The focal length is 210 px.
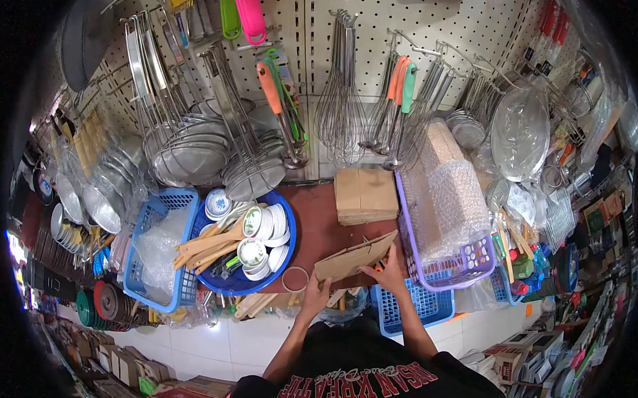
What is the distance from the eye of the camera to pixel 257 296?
34.77 inches

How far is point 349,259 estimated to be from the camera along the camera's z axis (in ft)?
1.501

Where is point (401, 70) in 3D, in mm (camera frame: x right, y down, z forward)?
(148, -237, 311)

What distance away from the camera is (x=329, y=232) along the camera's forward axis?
71.1 cm

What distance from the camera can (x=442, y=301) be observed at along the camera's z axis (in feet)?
2.862

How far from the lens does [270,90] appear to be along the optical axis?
1.004 ft

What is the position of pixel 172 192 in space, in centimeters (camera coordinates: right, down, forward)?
(-53.0, -2.5, 62.4)

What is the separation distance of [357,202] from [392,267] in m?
0.254

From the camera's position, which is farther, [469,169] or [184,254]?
[184,254]

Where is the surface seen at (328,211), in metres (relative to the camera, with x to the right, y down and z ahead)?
(0.033, 0.046, 0.758)

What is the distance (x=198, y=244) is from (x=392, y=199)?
2.023ft

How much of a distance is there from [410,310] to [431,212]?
0.827 feet

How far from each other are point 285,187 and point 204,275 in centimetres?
44.0

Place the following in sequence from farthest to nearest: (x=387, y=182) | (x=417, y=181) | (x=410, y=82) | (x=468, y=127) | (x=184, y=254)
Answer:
(x=387, y=182), (x=417, y=181), (x=184, y=254), (x=468, y=127), (x=410, y=82)

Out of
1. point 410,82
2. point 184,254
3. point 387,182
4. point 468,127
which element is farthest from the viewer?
point 387,182

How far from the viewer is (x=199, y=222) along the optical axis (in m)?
0.615

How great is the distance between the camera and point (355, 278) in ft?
2.068

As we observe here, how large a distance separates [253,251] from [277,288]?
150mm

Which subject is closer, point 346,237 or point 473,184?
point 473,184

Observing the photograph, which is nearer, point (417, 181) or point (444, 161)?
point (444, 161)

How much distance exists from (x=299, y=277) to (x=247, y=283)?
0.165 meters

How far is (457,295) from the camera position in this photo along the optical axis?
0.879 m

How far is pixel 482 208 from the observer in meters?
0.345
